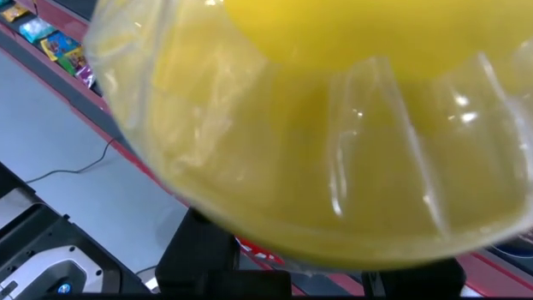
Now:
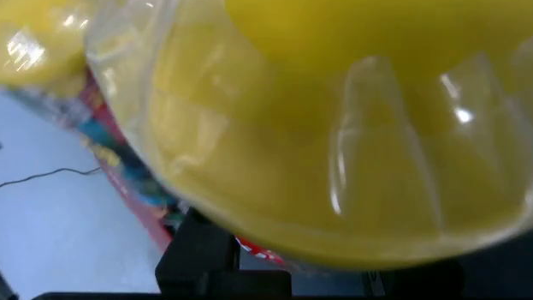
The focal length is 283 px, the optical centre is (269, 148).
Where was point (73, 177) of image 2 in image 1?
[68, 176]
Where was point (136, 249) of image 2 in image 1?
[145, 232]
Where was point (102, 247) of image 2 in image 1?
[110, 236]
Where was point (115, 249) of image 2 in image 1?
[124, 235]
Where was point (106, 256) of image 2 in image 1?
[116, 243]
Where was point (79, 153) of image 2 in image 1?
[70, 153]
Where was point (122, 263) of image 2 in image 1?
[134, 247]
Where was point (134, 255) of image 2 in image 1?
[144, 237]
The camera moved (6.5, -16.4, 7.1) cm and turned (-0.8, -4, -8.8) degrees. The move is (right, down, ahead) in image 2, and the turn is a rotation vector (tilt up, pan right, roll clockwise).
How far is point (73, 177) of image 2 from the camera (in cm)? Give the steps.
Same point in image 1: (68, 176)
Lens distortion: small
Corrected for the turn = (68, 176) rotated by (0.8, 4, 8.8) degrees = (95, 143)
Parallax in y = 143 - 177 = -34 px
Pixels from centre = 143 - 148 = -5 px
Depth = (focal length * move down - pixels from centre * move ahead) / parallax = (283 * (-16.4) - (-5) * 7.1) / (-34) = (-4641.2 - (-35.5)) / (-34) = -4605.7 / (-34) = 135.5 cm
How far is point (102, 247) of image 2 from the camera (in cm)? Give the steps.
Same point in image 1: (110, 236)
Lens distortion: small
Corrected for the turn = (110, 236) rotated by (0.8, 4, 8.8) degrees = (125, 206)
Parallax in y = 206 - 247 = -41 px
Pixels from centre = 206 - 148 = 58 px
Depth = (focal length * move down - pixels from centre * move ahead) / parallax = (283 * (-16.4) - 58 * 7.1) / (-41) = (-4641.2 - 411.8) / (-41) = -5053 / (-41) = 123.2 cm
